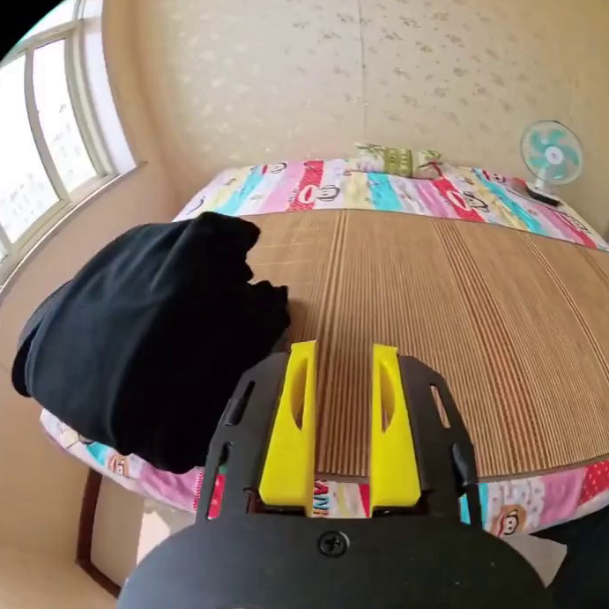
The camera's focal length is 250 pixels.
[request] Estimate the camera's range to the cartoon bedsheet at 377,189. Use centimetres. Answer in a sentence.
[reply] In camera coordinates, the cartoon bedsheet at 377,189 has a depth of 112.1 centimetres.
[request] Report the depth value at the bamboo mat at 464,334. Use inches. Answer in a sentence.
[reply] The range from the camera to the bamboo mat at 464,334 is 18.2 inches.
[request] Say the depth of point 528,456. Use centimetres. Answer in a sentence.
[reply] In camera coordinates, point 528,456 has a depth of 24.9 centimetres.
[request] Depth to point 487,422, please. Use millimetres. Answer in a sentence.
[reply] The distance from the camera to point 487,422 is 317 millimetres.
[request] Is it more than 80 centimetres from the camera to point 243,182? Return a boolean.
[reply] True
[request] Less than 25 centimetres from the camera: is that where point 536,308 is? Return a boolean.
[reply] False
